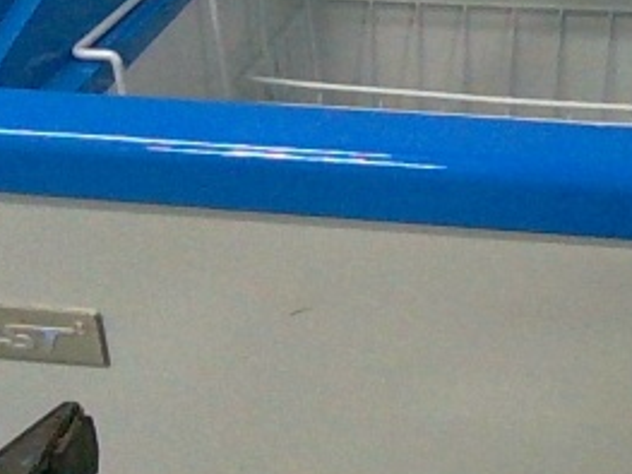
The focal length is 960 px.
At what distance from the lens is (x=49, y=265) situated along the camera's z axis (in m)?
0.328

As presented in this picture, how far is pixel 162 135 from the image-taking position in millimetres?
297

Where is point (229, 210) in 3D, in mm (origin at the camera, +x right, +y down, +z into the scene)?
(-26, -8, 302)

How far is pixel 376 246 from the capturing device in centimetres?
29.8

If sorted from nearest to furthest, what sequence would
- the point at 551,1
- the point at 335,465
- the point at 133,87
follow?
the point at 335,465
the point at 133,87
the point at 551,1

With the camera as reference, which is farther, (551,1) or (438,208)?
(551,1)

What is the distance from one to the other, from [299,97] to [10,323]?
33.0 cm

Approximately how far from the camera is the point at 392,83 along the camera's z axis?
2.720 ft

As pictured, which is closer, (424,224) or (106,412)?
(424,224)

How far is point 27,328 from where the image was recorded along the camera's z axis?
0.344 meters

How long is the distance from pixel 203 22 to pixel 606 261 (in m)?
0.322

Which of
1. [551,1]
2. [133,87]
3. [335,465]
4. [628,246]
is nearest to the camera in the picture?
[628,246]

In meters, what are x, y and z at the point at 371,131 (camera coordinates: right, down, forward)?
(0.017, -0.032, 0.290)

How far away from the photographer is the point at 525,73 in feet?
2.630

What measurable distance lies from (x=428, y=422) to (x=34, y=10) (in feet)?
0.761

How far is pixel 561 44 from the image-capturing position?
784 mm

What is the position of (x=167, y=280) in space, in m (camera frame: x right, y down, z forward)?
(-0.049, 0.014, 0.321)

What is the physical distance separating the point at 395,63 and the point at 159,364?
0.532 m

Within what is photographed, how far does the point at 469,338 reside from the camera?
0.308 m

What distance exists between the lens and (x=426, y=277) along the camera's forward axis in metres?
0.300

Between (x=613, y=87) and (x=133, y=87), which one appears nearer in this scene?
(x=133, y=87)

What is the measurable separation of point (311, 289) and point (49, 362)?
10.5cm

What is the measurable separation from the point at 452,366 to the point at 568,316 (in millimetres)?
43
